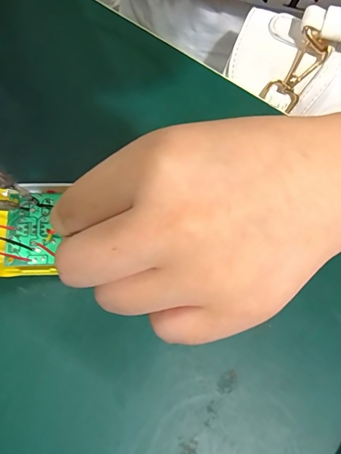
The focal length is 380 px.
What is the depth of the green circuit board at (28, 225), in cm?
18.0
